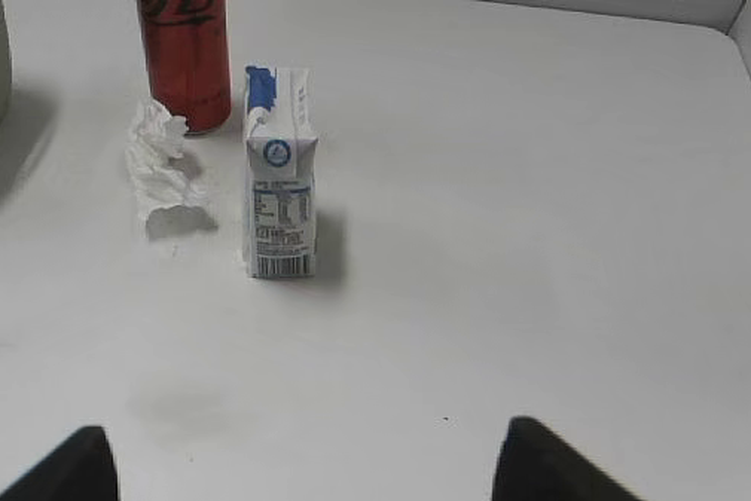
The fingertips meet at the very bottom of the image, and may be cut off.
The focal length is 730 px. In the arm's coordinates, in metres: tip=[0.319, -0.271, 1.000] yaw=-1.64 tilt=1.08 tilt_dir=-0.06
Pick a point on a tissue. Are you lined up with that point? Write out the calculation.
Tissue: pixel (155, 137)
Spot straight below the gripper: below the picture
Offset right in the picture ~ -0.096 m
Offset up in the picture ~ 0.334 m
Picture right, in the arm's axes = (cos(yaw), sin(yaw)) = (cos(-1.64), sin(-1.64)) = (-0.069, -0.998)
Picture up, in the arm's axes = (-sin(yaw), cos(yaw)) = (0.998, -0.069)
Move = offset right * picture right + offset up * picture up = -0.096 * (-0.069, -0.998) + 0.334 * (0.998, -0.069) = (0.340, 0.073) m
New position = tip + move = (0.319, -0.271) + (0.340, 0.073) = (0.659, -0.198) m
Length of the move = sqrt(0.340**2 + 0.073**2) = 0.348 m
Lined up (within 0.02 m)? 0.348 >= 0.02, so no
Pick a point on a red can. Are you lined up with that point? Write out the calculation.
Red can: pixel (185, 30)
Spot straight below the gripper: below the picture
Offset right in the picture ~ -0.076 m
Offset up in the picture ~ 0.382 m
Picture right, in the arm's axes = (cos(yaw), sin(yaw)) = (cos(-1.64), sin(-1.64)) = (-0.069, -0.998)
Picture up, in the arm's axes = (-sin(yaw), cos(yaw)) = (0.998, -0.069)
Move = offset right * picture right + offset up * picture up = -0.076 * (-0.069, -0.998) + 0.382 * (0.998, -0.069) = (0.386, 0.049) m
New position = tip + move = (0.319, -0.271) + (0.386, 0.049) = (0.705, -0.222) m
Length of the move = sqrt(0.386**2 + 0.049**2) = 0.389 m
Lined up (within 0.02 m)? 0.389 >= 0.02, so no
